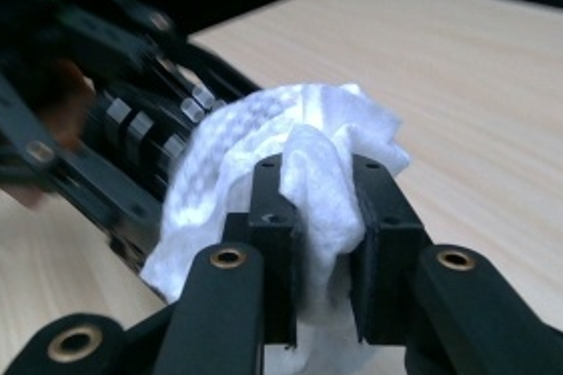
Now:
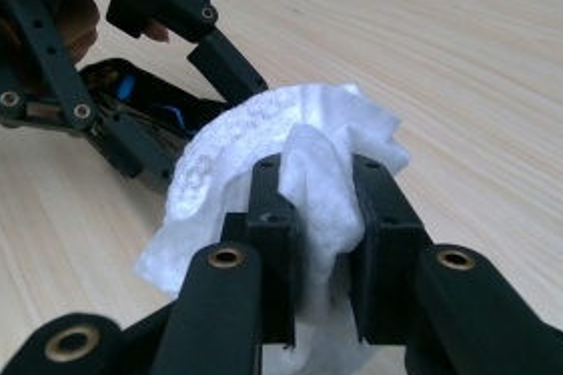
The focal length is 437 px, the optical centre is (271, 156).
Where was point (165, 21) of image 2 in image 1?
moved
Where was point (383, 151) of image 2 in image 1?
moved
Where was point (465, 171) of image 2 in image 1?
[519, 265]
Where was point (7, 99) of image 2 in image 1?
moved
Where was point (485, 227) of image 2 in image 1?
hidden
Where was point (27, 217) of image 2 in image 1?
[82, 296]
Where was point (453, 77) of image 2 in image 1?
[497, 162]
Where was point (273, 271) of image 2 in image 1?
on the gripper
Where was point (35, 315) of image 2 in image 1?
out of view
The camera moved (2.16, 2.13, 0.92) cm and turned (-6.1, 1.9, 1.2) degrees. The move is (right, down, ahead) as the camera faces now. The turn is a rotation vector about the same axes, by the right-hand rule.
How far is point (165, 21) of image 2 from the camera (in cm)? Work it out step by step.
Same point in image 1: it moved, so can't triangulate
Depth by eye ≈ 18.6 cm
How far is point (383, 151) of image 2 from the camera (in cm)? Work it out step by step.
Same point in image 1: it moved, so can't triangulate
Depth by eye ≈ 11.0 cm
